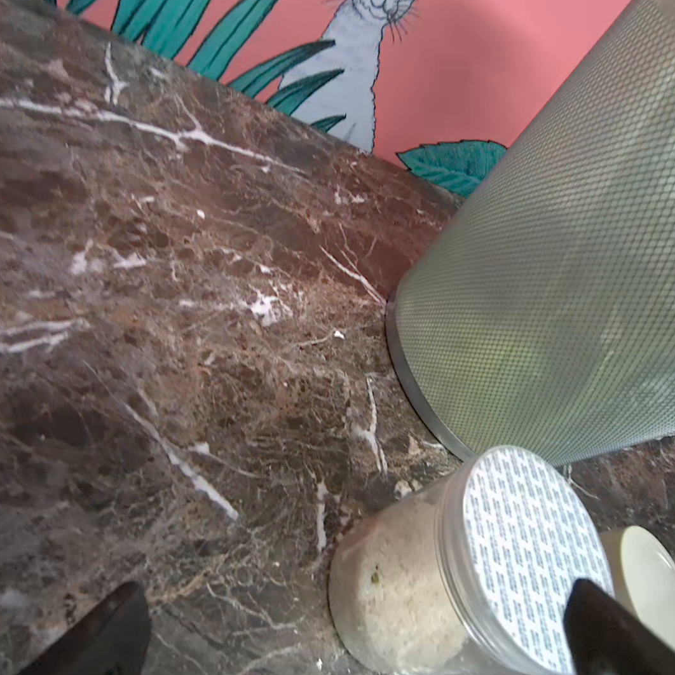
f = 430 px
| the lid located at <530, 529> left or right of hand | Right |
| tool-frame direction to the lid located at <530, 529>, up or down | Down |
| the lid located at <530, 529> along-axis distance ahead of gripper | 6.6 cm |
